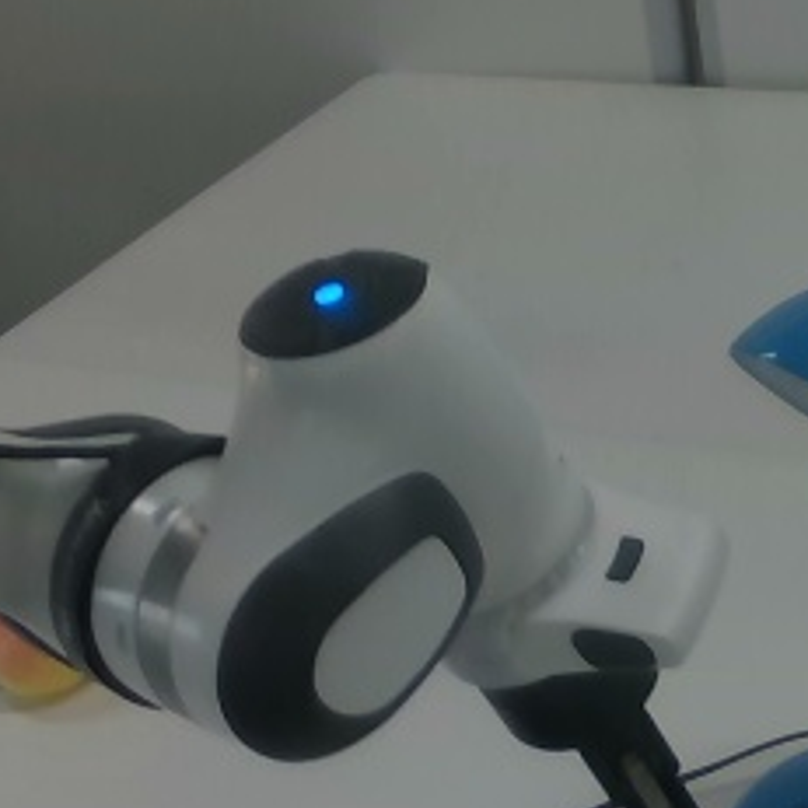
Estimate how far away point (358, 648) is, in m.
0.728
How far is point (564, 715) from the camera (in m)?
0.862
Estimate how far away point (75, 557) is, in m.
0.761
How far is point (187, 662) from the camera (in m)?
0.722
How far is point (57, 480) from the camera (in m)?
0.772
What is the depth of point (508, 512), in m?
0.786
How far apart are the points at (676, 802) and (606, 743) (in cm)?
4.1
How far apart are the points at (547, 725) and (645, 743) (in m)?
0.046
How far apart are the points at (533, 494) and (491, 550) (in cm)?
2.7
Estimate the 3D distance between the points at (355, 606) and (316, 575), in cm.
1.7
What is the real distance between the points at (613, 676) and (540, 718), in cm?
3.5
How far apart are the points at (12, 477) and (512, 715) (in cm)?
22.3
